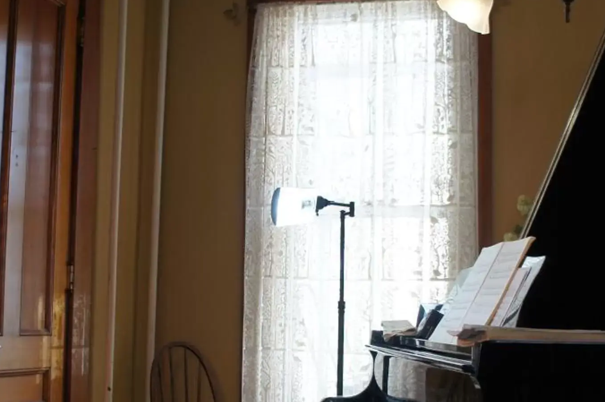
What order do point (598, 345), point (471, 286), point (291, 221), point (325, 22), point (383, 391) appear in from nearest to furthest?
point (598, 345), point (471, 286), point (383, 391), point (291, 221), point (325, 22)

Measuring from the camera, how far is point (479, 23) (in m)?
3.04

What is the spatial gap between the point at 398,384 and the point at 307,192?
3.20ft

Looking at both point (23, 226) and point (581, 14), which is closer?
point (23, 226)

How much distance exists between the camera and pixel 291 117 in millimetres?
4141

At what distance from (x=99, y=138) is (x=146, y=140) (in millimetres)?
474

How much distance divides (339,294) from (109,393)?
108 centimetres

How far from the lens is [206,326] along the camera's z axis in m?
4.15

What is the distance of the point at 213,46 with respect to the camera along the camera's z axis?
436 cm

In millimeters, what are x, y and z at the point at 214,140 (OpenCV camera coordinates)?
(-418, -282, 4281)

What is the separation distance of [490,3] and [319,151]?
1.29 meters

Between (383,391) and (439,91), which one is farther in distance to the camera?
(439,91)

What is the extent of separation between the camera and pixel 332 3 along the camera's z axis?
4.22 metres

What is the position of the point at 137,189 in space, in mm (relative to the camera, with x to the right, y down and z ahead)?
(-776, -51, 4237)

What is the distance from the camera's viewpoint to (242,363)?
405 centimetres

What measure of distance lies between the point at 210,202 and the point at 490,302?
235 cm

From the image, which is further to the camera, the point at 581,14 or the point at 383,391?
the point at 581,14

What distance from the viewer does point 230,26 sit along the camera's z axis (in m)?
4.35

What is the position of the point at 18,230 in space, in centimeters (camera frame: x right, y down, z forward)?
(-103, 11, 325)

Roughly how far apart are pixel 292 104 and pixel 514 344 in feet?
8.28

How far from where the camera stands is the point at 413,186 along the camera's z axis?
4006mm

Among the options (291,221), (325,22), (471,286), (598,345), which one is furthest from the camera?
(325,22)

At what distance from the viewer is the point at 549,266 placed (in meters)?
2.37
